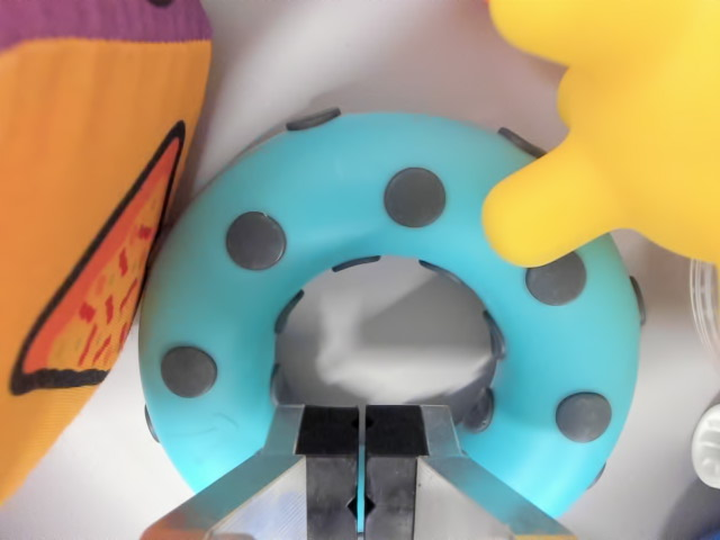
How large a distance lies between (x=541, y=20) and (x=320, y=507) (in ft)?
0.24

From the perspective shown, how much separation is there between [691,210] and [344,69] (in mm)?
65

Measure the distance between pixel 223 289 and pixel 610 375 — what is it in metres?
0.07

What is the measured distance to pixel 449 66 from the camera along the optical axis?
0.363ft

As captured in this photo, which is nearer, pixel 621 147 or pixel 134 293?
pixel 621 147

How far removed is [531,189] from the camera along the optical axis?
3.21 inches

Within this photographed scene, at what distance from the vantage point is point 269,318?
0.11 m

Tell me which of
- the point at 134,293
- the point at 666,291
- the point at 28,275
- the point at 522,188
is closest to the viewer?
the point at 28,275

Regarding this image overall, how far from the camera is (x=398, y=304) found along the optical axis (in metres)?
0.13

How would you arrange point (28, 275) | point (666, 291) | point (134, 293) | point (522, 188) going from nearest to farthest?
1. point (28, 275)
2. point (522, 188)
3. point (134, 293)
4. point (666, 291)

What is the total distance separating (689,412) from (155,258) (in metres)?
0.11

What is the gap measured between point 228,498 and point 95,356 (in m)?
0.03

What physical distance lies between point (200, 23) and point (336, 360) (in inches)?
2.70

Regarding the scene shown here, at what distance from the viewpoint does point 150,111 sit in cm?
8.2

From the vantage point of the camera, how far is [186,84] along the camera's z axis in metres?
0.09

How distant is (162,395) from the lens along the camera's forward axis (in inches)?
4.19

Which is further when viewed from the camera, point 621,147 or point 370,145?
point 370,145

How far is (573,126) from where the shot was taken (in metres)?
0.08

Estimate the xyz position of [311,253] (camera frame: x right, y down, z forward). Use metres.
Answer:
(-0.011, -0.003, 0.100)

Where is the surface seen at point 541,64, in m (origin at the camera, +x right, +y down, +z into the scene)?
(0.028, -0.036, 0.110)

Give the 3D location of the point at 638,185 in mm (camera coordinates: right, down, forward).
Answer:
(28, -9, 70)

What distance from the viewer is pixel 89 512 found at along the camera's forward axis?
131 millimetres

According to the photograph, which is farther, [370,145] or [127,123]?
[370,145]
